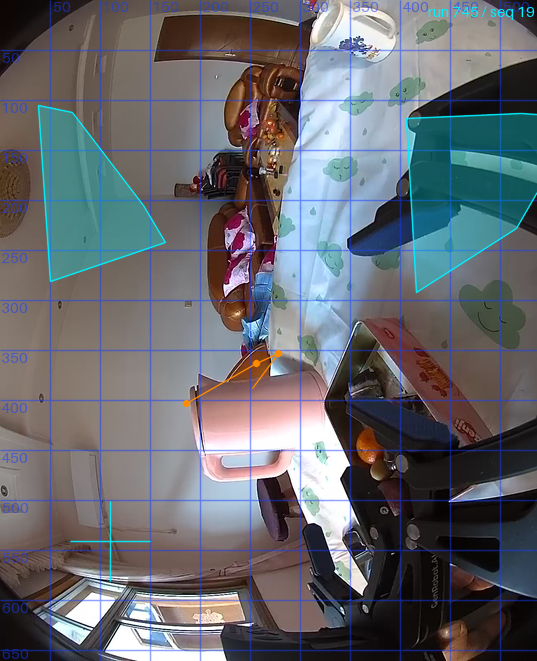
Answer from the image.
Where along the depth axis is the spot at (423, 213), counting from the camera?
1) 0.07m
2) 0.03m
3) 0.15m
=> 1
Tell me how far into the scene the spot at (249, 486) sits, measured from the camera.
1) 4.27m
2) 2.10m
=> 2
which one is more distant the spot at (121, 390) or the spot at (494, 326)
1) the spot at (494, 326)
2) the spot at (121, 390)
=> 2
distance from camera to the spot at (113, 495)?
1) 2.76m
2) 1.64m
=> 2
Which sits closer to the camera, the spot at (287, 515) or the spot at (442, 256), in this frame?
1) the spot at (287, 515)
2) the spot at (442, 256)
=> 2
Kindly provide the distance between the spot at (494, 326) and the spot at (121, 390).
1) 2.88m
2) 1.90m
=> 1
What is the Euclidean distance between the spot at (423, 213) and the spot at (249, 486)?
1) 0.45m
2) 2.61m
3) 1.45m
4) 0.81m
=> 2
